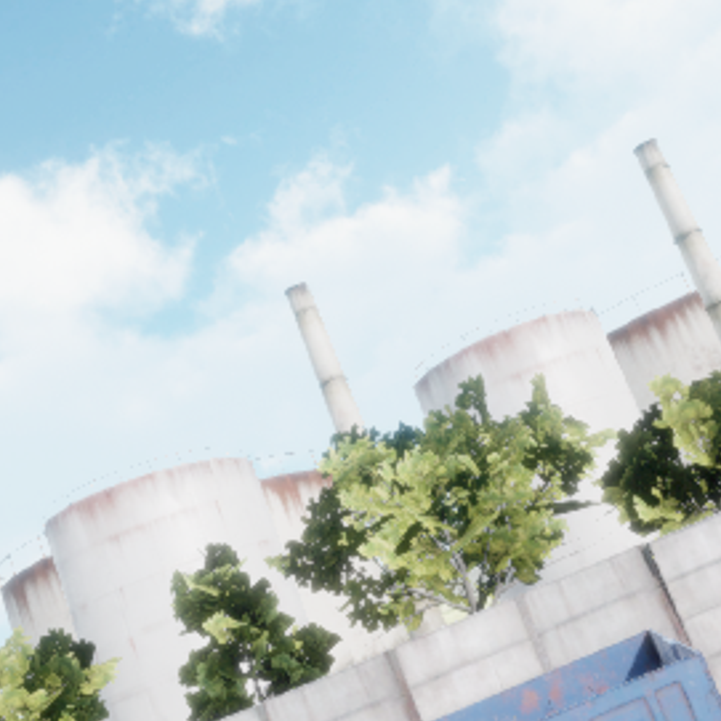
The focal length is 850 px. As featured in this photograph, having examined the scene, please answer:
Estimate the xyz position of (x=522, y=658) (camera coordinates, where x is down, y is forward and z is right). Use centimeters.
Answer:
(668, 1818, 367)

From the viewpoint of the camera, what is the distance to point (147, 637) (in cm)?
4961

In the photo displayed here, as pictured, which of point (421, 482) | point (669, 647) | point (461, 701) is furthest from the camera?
point (421, 482)

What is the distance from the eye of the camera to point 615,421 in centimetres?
4910

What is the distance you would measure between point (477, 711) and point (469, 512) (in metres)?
6.59

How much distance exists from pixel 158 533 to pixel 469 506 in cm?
3369

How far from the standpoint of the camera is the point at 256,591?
82.3 feet

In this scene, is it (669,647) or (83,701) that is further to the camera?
(83,701)

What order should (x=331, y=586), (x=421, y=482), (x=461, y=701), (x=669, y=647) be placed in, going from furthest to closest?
1. (x=331, y=586)
2. (x=421, y=482)
3. (x=461, y=701)
4. (x=669, y=647)

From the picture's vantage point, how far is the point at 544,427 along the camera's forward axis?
22787mm

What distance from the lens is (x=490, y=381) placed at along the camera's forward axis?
49983 mm

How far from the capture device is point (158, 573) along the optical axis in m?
50.5

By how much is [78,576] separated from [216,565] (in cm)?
3042

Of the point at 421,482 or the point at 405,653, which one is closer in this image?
the point at 405,653

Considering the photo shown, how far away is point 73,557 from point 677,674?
154 ft

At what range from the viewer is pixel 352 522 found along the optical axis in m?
24.1

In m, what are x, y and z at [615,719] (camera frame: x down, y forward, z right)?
(5.09, 11.26, 3.61)

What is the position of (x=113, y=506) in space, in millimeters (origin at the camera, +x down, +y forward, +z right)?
(8792, 51797, -13815)

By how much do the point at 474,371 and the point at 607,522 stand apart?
38.9ft

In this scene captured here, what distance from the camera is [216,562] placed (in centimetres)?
2516

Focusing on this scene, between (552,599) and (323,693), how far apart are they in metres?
5.43

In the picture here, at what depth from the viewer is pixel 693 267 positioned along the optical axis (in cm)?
5028

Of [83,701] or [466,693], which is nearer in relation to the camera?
[466,693]
